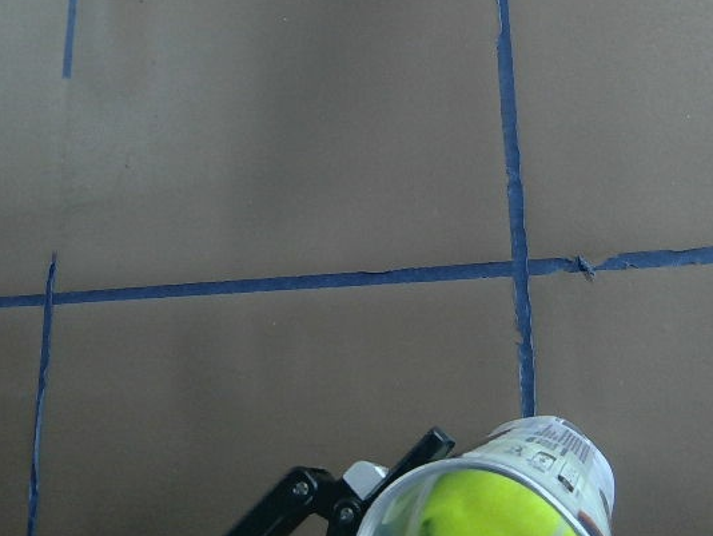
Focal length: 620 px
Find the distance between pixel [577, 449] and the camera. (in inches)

Looks like 10.6 inches.

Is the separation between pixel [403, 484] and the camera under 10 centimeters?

no

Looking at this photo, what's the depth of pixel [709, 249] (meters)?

The camera is 0.357 meters from pixel [709, 249].

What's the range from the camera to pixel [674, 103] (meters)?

Around 0.376 meters.

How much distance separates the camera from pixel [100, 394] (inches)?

Its depth is about 19.8 inches.

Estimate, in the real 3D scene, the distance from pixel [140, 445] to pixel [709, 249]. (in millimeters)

Roughly 419 millimeters in a straight line.

